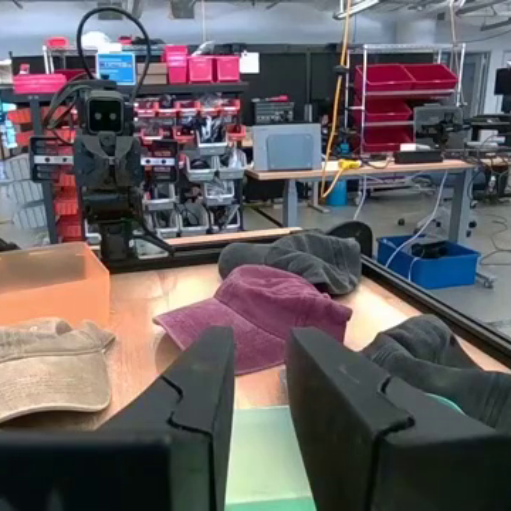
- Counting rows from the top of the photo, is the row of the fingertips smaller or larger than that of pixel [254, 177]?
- Larger.
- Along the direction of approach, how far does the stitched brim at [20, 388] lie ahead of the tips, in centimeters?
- 20.7 cm.
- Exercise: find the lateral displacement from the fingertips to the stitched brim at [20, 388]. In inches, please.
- Left 6.5 in.
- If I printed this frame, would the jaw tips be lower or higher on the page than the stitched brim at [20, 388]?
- Higher.
